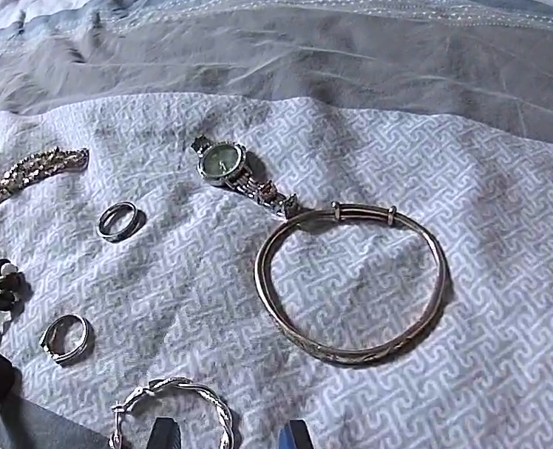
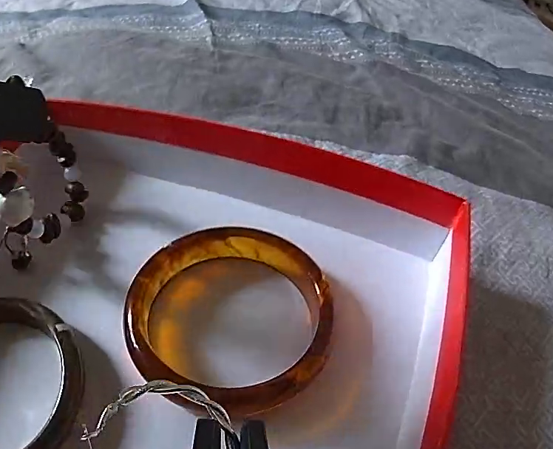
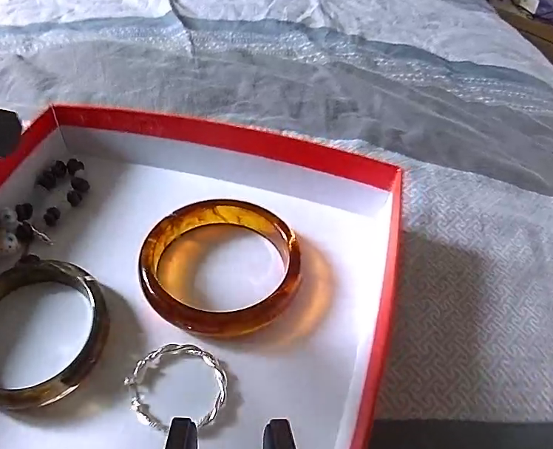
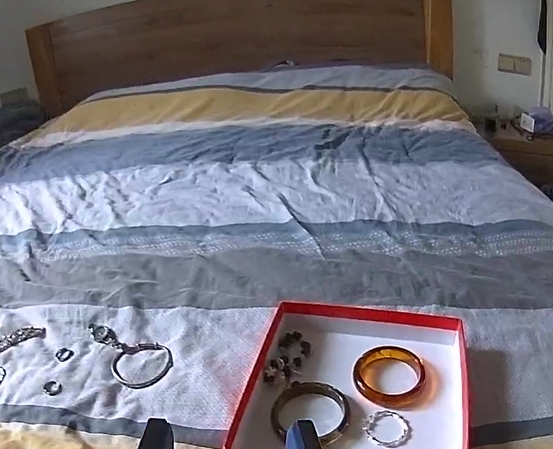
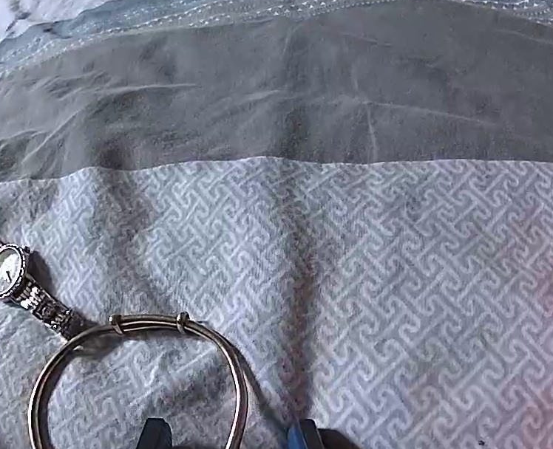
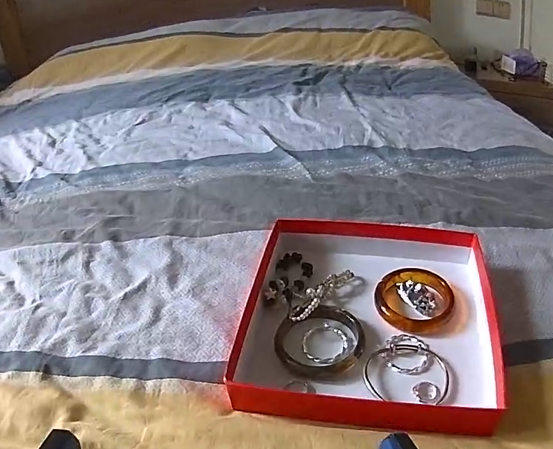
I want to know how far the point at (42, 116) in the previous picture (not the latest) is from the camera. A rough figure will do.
Roughly 9 in.
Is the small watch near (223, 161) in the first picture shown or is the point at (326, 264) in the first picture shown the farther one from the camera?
The small watch near (223, 161) in the first picture shown, I'd say.
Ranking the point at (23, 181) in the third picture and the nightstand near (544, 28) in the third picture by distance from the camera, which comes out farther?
That's the nightstand near (544, 28) in the third picture.
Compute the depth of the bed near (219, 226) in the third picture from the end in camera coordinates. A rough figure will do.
Looks like 31 in.
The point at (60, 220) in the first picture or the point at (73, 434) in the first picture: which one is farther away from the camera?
The point at (60, 220) in the first picture sits farther back.
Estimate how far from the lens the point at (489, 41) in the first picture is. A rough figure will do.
The point at (489, 41) in the first picture sits about 11 in away.
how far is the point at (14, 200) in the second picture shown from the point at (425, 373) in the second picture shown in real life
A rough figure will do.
That's roughly 6 in.
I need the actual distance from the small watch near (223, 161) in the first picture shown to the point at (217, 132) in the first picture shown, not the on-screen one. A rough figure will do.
My estimate is 1 in.
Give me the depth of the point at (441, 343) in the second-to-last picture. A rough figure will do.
It's about 4 in away.
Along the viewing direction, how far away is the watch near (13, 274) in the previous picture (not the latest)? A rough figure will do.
6 in, roughly.
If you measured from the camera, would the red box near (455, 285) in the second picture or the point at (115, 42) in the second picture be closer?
The red box near (455, 285) in the second picture is nearer the lens.
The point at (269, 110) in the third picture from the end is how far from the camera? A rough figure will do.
Looks like 58 in.
